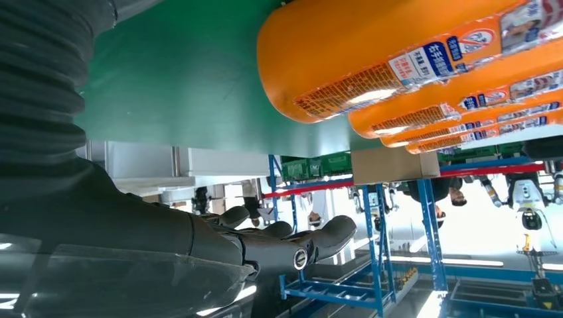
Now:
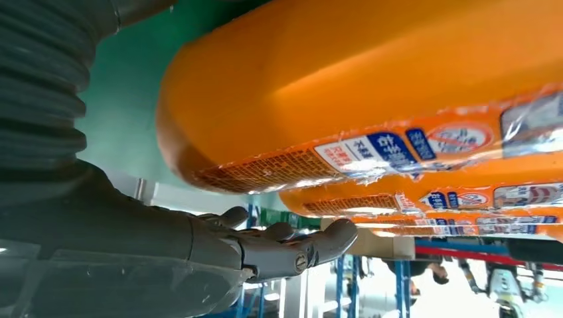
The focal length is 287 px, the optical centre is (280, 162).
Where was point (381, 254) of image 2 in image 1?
[411, 176]
